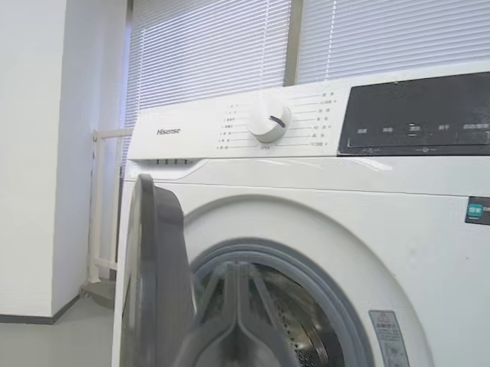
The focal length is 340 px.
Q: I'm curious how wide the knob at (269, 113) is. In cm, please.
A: 5.5 cm
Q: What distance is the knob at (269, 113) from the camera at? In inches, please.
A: 16.4 in
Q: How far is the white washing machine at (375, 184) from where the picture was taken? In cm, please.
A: 35.3 cm
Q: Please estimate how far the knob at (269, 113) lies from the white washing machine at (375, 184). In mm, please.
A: 152 mm
